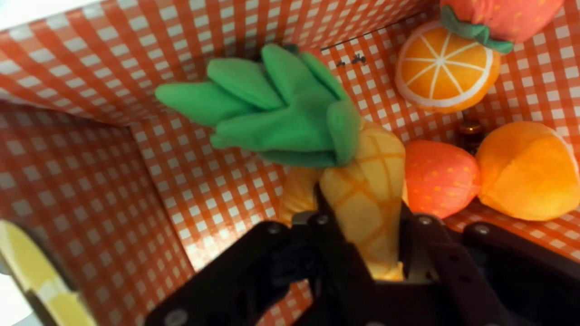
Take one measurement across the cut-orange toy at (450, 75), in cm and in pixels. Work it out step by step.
True span ~ 5.5 cm
Edges: (401, 49), (485, 94)
Span in the image = sqrt((485 - 401)**2 + (94 - 49)**2) = 95 px
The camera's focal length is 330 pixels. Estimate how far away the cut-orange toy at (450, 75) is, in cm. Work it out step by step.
Distance from the camera = focal length * true span / span in the image = 330 * 5.5 / 95 = 19.1 cm
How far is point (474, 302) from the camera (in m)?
0.078
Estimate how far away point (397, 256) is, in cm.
13.5
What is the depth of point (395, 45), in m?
0.225
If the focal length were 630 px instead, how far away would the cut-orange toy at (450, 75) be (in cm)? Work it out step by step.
Distance from the camera = focal length * true span / span in the image = 630 * 5.5 / 95 = 36.5 cm
